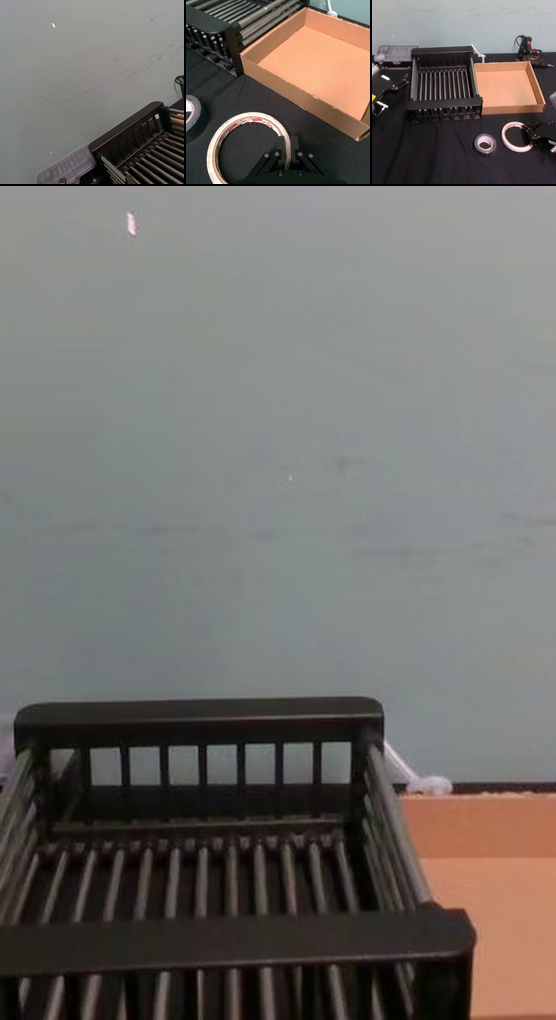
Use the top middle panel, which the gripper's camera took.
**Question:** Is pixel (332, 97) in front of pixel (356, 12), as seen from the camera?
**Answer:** Yes.

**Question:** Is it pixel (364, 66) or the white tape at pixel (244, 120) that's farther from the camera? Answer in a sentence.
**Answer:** That would be pixel (364, 66).

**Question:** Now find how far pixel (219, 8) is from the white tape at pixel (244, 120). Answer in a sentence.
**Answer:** I get 0.320 meters.

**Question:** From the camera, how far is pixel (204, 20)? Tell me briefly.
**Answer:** Somewhere near 0.192 meters.

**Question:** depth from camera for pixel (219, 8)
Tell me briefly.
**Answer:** Roughly 0.377 meters from the viewpoint.

